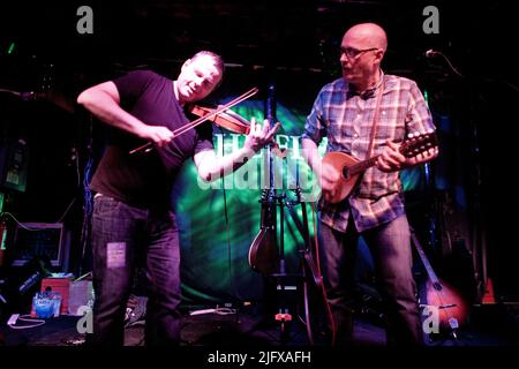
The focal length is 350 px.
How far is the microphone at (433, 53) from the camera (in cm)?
333.8
